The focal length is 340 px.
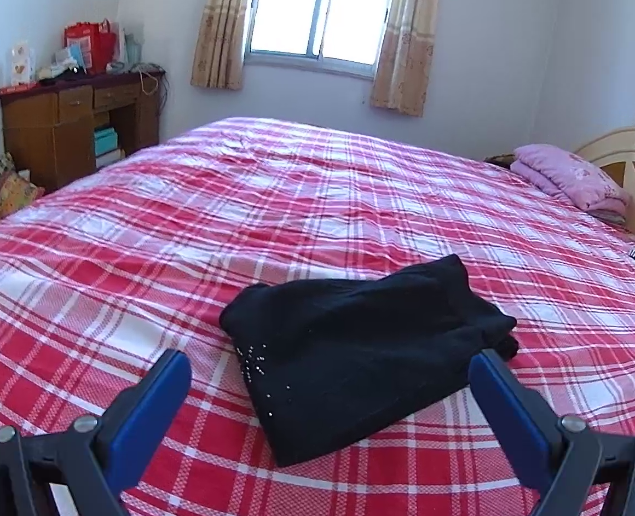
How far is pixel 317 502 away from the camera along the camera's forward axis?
18.4cm

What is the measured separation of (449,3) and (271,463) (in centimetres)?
256.9

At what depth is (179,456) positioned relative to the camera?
0.619 feet

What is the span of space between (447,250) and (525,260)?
0.17 metres

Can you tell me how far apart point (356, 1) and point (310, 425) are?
249.3 centimetres

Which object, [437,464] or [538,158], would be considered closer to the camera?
[437,464]

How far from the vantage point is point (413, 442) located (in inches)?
9.05

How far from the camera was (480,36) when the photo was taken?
1.76 metres

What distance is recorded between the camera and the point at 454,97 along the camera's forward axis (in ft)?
6.58

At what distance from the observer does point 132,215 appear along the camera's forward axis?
0.43 metres

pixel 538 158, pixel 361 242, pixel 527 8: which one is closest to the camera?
pixel 361 242

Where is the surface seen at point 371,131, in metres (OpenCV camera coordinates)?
(0.371, -0.878, 2.194)

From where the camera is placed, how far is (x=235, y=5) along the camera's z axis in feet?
5.71

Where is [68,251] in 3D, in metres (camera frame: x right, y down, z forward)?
(-0.298, -0.007, 0.321)

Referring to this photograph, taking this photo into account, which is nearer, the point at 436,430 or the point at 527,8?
the point at 436,430

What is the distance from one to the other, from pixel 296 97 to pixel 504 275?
2047mm

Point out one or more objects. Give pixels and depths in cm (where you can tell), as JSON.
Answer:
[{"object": "black pants", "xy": [361, 347], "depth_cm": 28.9}, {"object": "wooden desk", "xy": [76, 123], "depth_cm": 130.3}, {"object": "bed", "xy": [284, 221], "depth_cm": 52.3}, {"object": "window", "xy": [322, 19]}, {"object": "pink folded blanket", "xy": [571, 178], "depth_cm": 106.3}]

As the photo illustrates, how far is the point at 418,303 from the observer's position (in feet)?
1.06
